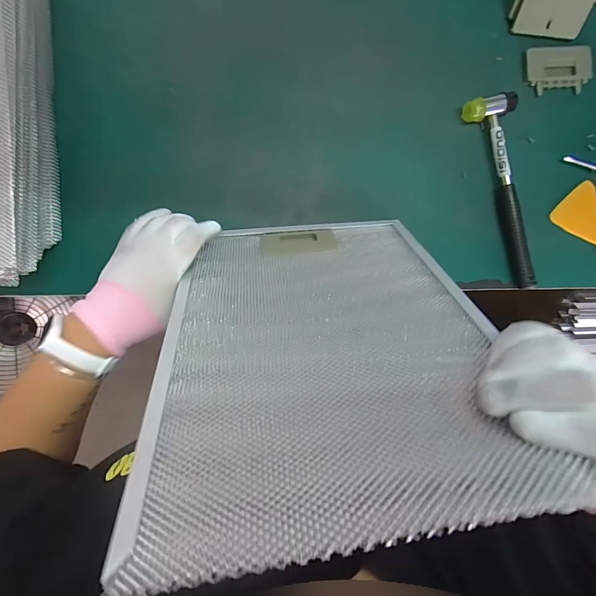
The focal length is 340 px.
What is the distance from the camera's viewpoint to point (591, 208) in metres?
0.457

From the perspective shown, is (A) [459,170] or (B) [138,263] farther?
(A) [459,170]

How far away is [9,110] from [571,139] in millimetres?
643

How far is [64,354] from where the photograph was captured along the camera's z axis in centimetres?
30.2

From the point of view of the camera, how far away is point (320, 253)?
388 millimetres

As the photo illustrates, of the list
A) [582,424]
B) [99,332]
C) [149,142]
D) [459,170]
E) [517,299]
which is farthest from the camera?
[517,299]

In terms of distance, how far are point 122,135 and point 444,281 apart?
0.385 metres

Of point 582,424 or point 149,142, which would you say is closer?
point 582,424

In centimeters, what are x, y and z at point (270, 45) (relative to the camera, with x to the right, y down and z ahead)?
(-3.5, -31.9, 43.5)

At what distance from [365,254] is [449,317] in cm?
12.5

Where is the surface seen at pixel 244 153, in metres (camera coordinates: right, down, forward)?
(-0.067, -0.179, 0.429)

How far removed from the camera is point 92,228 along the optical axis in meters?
0.410

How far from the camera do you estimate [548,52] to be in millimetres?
434

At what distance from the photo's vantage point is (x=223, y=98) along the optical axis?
419 millimetres

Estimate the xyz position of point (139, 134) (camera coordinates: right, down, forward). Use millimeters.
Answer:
(-184, -190, 401)

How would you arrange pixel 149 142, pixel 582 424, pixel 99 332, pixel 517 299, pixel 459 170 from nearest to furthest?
pixel 582 424
pixel 99 332
pixel 149 142
pixel 459 170
pixel 517 299

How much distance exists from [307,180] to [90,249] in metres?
0.277

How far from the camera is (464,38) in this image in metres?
0.443

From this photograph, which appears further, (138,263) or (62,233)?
(62,233)

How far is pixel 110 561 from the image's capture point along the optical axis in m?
0.162

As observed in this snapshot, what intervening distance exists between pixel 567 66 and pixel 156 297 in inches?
22.57

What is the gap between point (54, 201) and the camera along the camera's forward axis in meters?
0.406

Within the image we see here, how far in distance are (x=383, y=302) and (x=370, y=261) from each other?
0.062m
